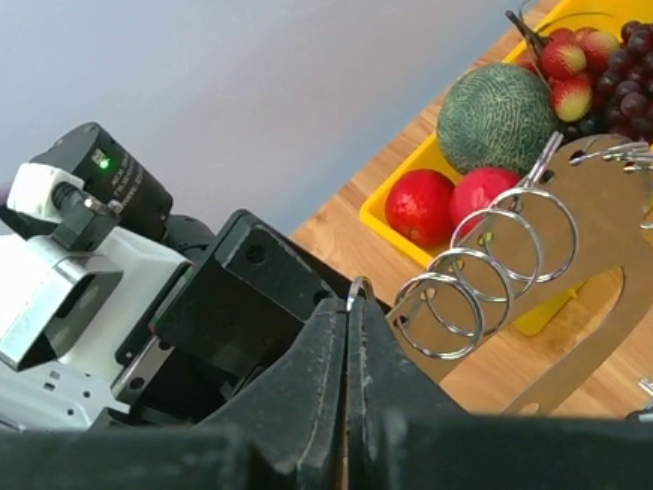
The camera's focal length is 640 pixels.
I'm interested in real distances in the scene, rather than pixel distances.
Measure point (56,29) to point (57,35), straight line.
6 mm.
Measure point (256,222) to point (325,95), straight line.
623 mm.
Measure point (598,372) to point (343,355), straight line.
444 mm.
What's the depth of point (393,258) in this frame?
708 mm.
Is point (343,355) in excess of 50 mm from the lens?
Yes.
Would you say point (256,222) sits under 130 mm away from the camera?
No.
